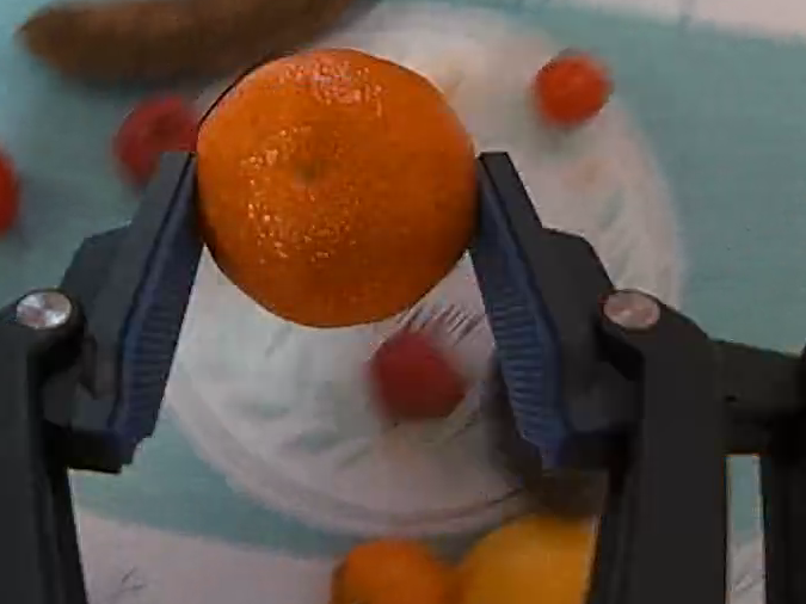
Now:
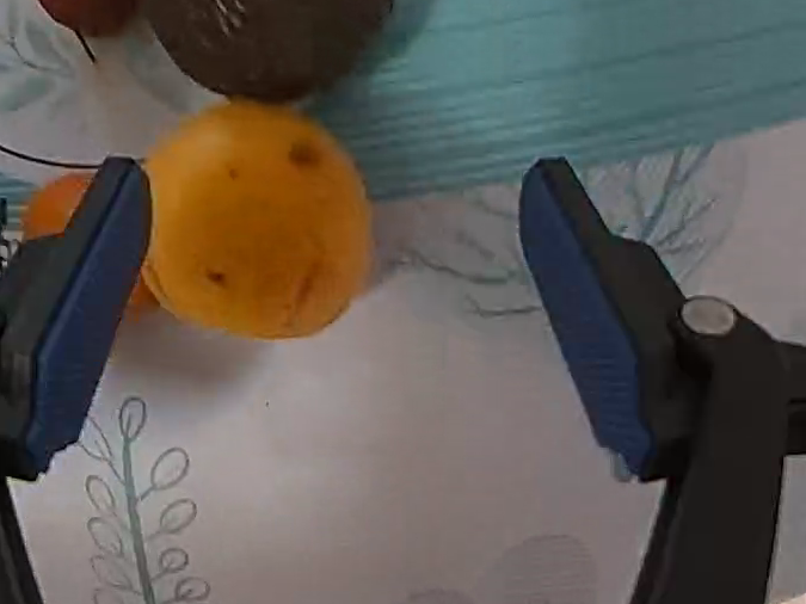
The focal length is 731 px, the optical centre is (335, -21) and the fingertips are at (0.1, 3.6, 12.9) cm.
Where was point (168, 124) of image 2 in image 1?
[450, 497]
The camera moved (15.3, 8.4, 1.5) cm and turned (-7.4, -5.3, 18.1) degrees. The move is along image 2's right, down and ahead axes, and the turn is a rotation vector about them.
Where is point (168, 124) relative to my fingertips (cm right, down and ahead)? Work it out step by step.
Match in image 1: (450, 497)
Lens distortion: too large to triangulate
Estimated depth ≈ 20.0 cm
Right of the camera ≈ -4.7 cm
Down from the camera ≈ 4.1 cm
From the fingertips = (right, down, depth) − fingertips = (-4.7, 4.1, 20.0) − (0.1, 3.6, 12.9) = (-4.8, 0.5, 7.1) cm
Is that point where the fingertips would close? no
